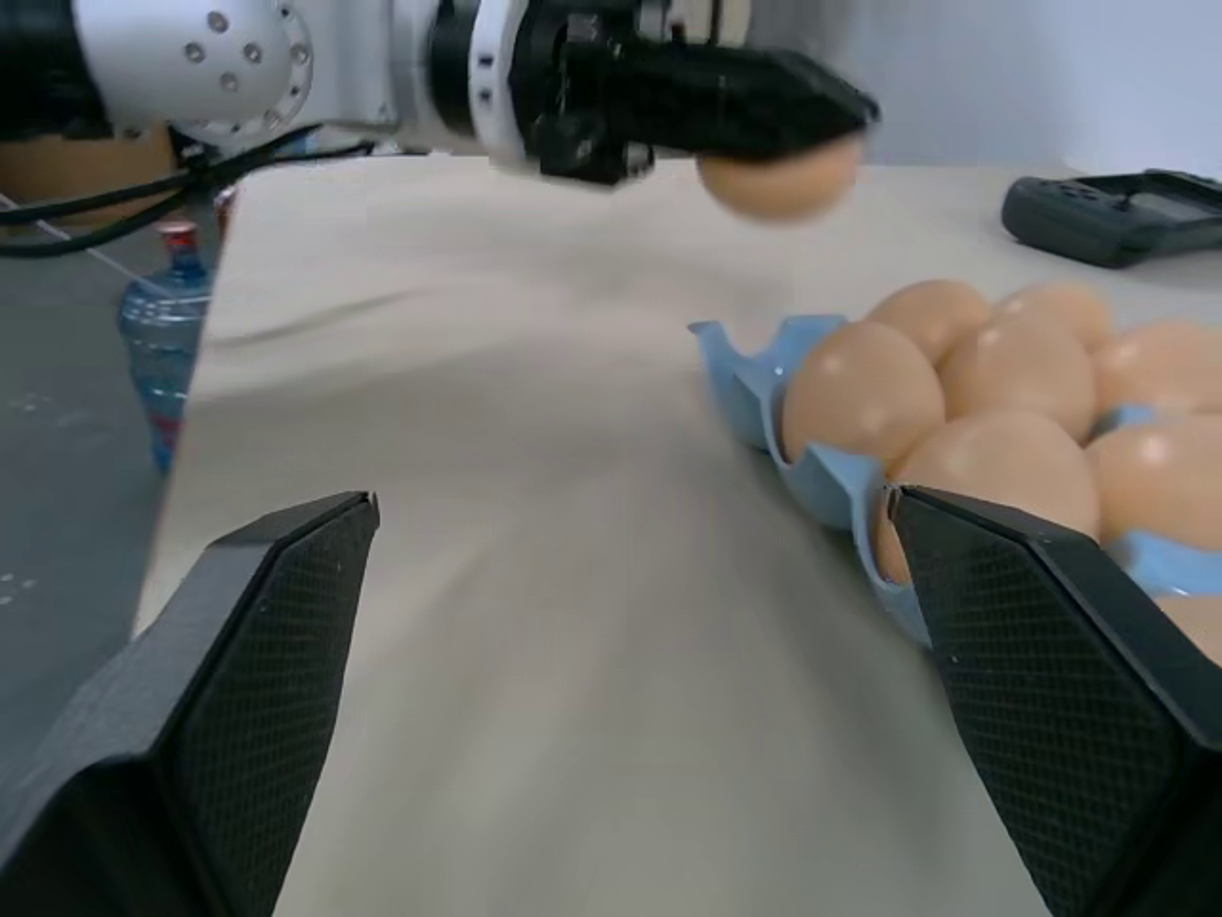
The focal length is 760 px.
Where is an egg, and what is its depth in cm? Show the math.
Position in the image: (863, 396)
Endpoints: (786, 389), (943, 399)
Size in the image = √((943 - 786)² + (399 - 389)²) = 157 px
Real size ≈ 4.0 cm
Distance from the camera = focal length · real size / size in the image = 760 · 4.0 / 157 = 19.4 cm
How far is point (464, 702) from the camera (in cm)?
15.2
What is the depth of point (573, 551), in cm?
19.5
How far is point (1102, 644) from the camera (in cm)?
6.3
